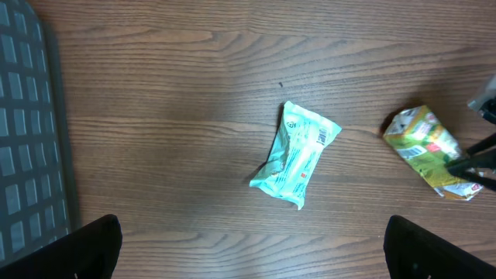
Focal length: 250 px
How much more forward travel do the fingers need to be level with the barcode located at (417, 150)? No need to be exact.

Measured along the approach axis, the fingertips are short of the barcode located at (417, 150) by 0.21 m.

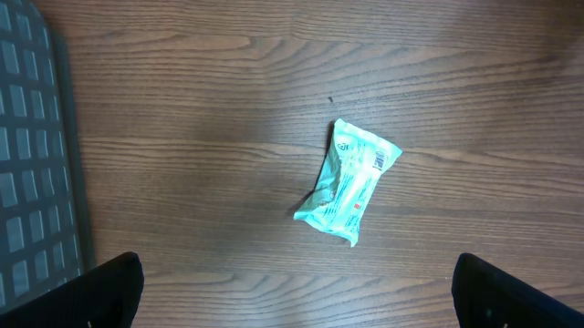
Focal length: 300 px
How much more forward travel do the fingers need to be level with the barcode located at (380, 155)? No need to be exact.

Measured along the approach axis, the fingertips are short of the barcode located at (380, 155) by 0.23 m.

